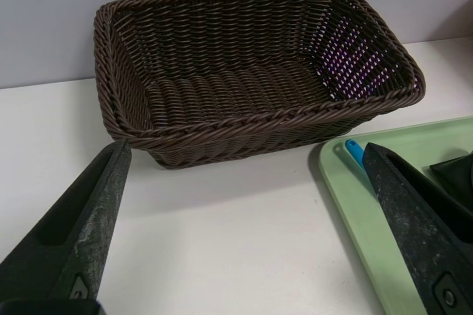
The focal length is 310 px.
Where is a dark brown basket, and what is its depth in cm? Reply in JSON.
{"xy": [244, 71], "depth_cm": 42.0}
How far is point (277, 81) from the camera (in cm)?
41.2
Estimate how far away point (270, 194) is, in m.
0.330
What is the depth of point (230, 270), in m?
0.285
